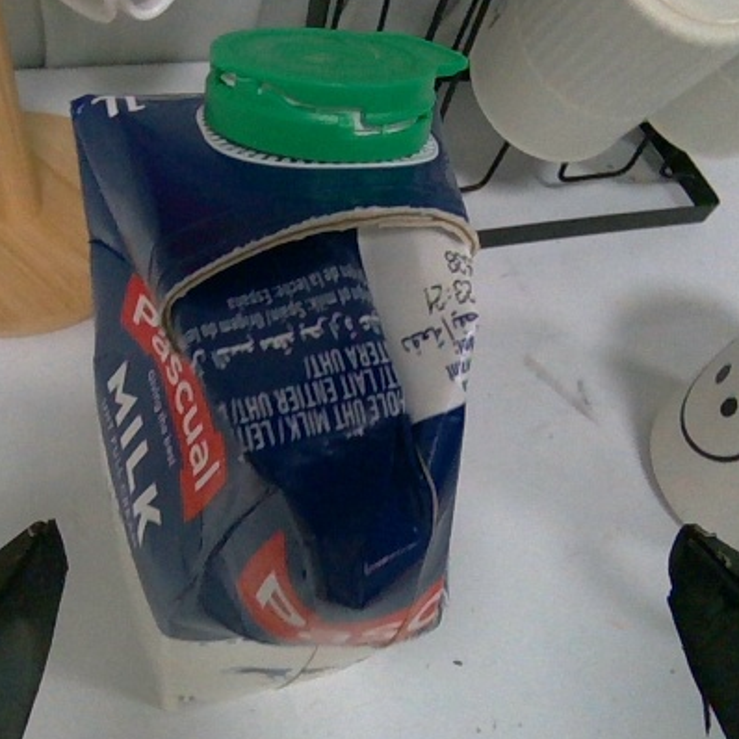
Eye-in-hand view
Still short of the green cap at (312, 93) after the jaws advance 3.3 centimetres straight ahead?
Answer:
no
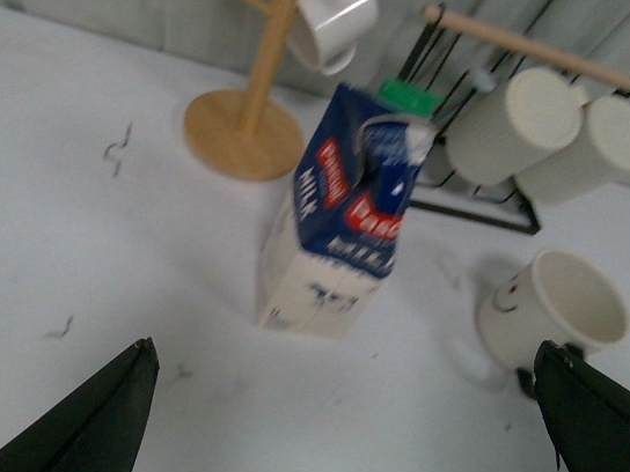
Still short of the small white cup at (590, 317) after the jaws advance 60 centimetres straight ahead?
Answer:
no
